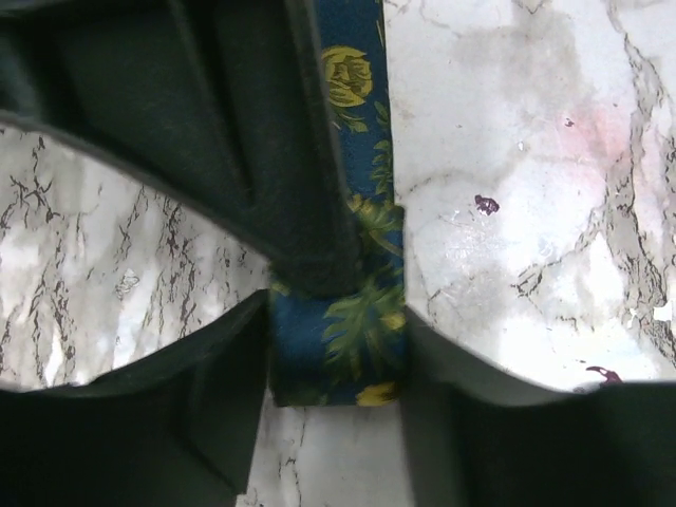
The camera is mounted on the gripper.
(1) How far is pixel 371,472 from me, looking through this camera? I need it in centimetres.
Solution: Pixel 371,472 sits about 14.5 cm away.
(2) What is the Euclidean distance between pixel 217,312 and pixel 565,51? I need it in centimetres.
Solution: That's roughly 17.8 cm.
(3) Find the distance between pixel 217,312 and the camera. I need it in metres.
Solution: 0.155 m or so.
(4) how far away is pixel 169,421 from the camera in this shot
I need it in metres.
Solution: 0.069 m.
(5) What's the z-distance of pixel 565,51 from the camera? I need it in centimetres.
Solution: It's 17.2 cm away.
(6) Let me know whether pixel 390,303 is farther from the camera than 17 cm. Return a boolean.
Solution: False
